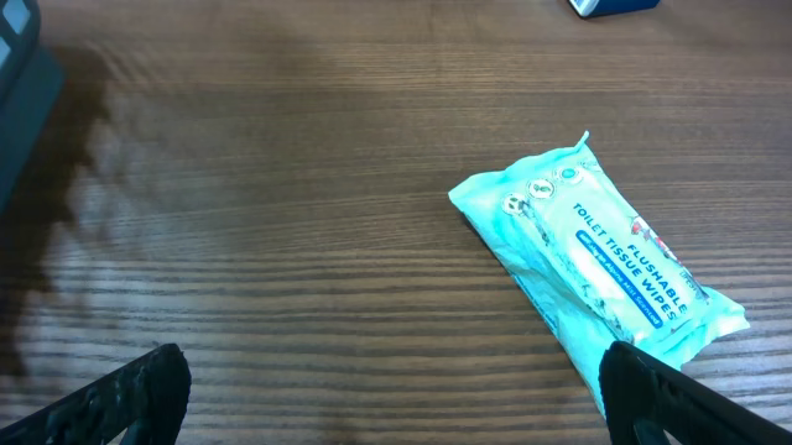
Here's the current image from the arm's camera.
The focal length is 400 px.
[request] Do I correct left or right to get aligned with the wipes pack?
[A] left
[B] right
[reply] [B] right
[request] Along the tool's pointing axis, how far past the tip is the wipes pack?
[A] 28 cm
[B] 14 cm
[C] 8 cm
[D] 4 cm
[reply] [C] 8 cm
